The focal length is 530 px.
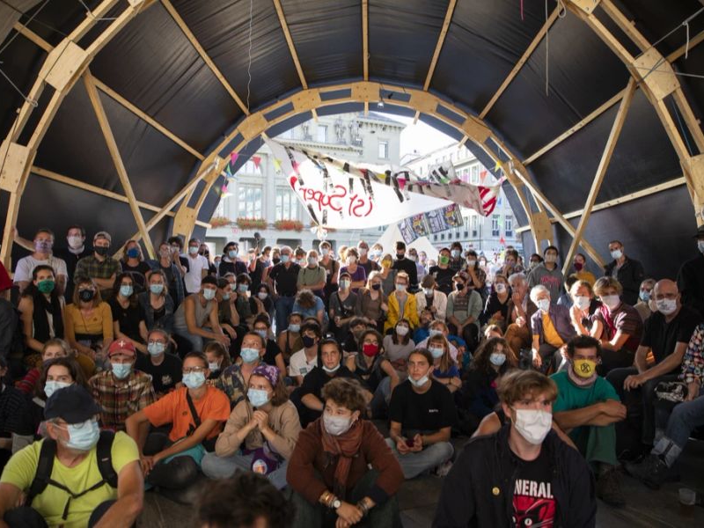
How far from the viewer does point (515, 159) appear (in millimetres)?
11591

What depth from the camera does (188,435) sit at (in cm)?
432

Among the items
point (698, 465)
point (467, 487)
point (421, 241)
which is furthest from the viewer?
point (421, 241)

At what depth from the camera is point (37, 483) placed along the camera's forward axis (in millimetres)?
2769

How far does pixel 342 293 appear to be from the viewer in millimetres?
8526

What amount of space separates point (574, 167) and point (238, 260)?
668cm

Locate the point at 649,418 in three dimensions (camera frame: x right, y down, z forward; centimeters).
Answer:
(261, 136, 463)

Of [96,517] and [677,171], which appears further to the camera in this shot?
[677,171]

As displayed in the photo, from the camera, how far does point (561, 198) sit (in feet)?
35.9

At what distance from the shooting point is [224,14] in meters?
8.61

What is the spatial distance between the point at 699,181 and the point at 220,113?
29.0ft

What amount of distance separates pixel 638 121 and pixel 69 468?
27.1ft

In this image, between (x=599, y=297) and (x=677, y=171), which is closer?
(x=599, y=297)

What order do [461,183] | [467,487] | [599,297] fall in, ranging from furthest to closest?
[461,183] → [599,297] → [467,487]

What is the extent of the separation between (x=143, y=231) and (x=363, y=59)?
572 centimetres

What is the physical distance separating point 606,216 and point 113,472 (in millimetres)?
8965

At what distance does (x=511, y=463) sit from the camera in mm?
2480

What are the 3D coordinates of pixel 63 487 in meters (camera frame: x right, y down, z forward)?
(-1.51, 1.18, 2.81)

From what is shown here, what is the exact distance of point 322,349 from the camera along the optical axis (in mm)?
5269

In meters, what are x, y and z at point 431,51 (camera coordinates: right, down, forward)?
(1.58, -4.21, 10.50)

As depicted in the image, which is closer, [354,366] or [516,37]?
[354,366]

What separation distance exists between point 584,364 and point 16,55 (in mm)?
6880

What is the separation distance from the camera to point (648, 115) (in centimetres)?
758
